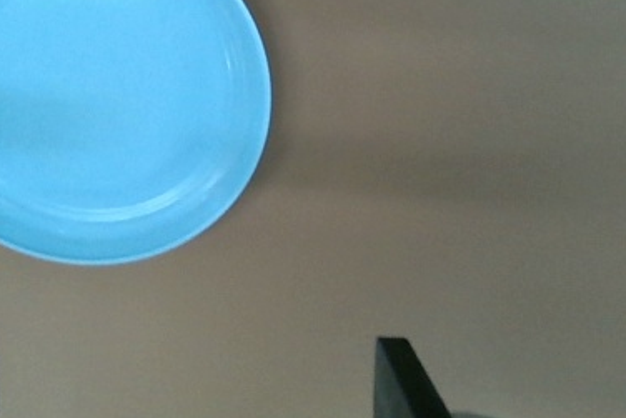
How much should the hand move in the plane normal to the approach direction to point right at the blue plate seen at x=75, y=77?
left: 0.072 metres, up: 0.060 metres

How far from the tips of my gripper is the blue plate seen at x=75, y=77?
around 0.213 metres

